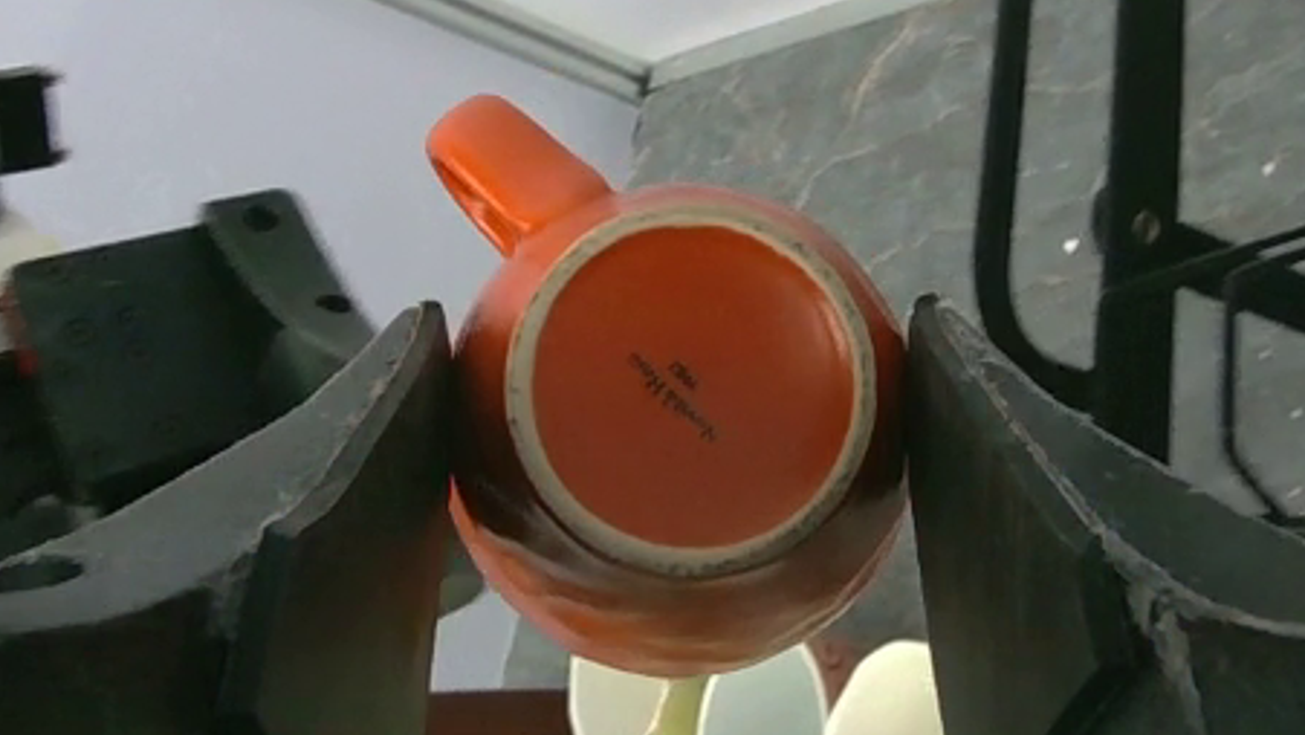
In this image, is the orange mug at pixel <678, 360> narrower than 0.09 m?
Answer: Yep.
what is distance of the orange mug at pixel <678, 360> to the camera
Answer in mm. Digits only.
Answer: 127
